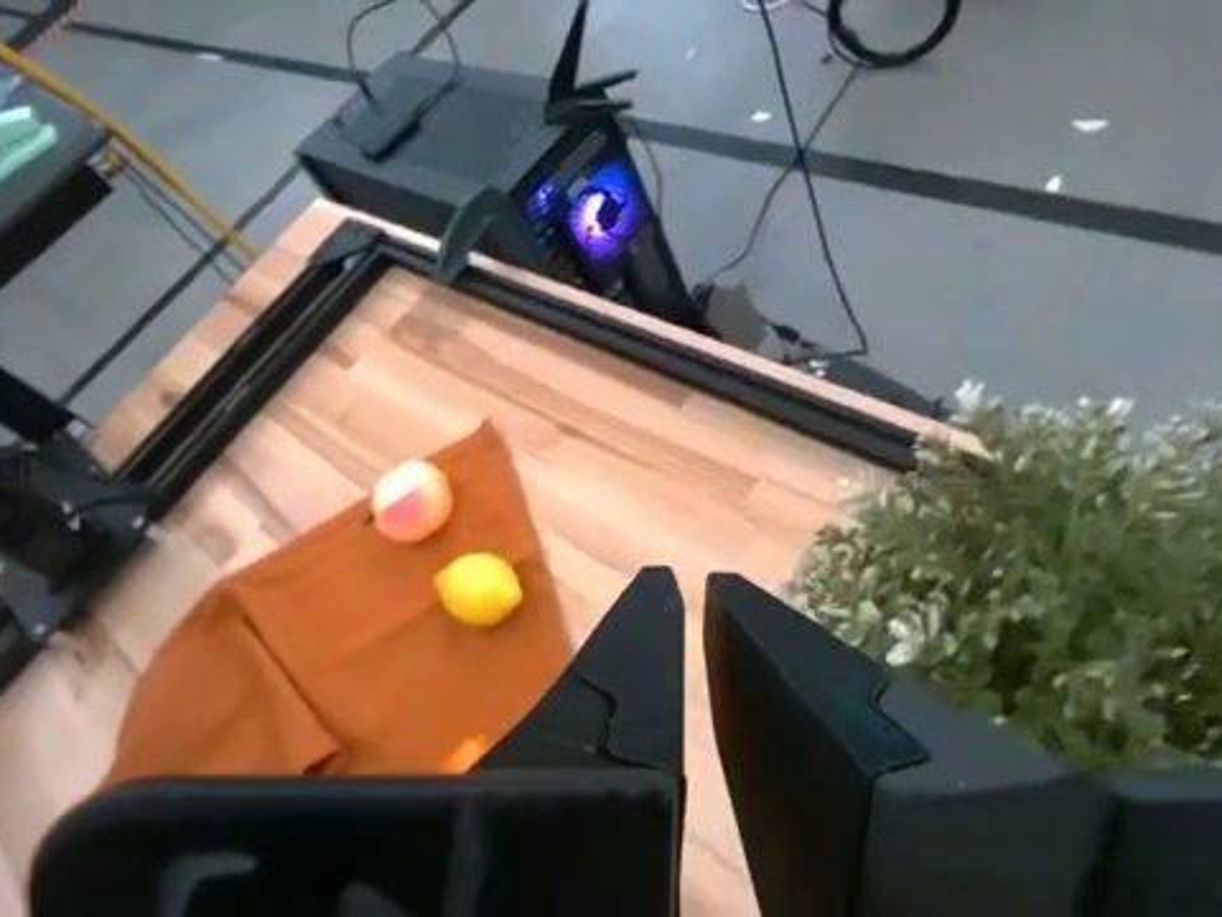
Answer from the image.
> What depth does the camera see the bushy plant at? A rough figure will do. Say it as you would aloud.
twenty-one centimetres
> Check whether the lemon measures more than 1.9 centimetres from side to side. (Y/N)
Y
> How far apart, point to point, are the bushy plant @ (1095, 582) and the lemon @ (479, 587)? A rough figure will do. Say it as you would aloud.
thirty-four centimetres
